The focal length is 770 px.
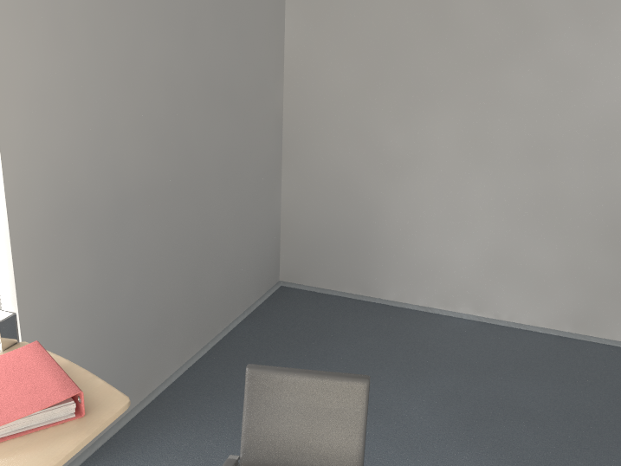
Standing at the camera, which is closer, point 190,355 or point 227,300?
point 190,355

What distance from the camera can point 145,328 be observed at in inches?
179

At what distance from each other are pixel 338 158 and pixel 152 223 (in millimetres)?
2006

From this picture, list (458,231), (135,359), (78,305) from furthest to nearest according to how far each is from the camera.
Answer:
(458,231) → (135,359) → (78,305)

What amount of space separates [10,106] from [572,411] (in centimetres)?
364

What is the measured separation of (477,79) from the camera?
5.48 m

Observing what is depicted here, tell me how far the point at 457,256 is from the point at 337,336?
3.70ft

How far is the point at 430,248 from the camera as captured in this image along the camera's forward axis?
5.96m

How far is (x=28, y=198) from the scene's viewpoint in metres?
3.42

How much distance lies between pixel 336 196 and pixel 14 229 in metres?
3.15

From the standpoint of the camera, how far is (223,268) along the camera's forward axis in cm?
544

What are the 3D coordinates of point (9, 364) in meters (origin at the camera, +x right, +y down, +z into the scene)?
(-0.78, 0.34, 1.95)

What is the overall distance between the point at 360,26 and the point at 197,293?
2271 mm

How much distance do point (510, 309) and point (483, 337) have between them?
1.17ft

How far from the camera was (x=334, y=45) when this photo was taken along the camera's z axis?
577 cm

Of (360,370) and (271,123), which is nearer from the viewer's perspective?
(360,370)

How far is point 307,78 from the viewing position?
592 cm

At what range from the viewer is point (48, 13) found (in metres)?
3.39

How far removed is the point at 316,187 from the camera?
20.2ft

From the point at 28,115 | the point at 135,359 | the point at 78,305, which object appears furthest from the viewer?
the point at 135,359

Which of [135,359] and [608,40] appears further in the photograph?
[608,40]

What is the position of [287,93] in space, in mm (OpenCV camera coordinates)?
(-176, -1082, 6010)

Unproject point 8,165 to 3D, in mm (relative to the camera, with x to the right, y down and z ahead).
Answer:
(-1295, -287, 3274)
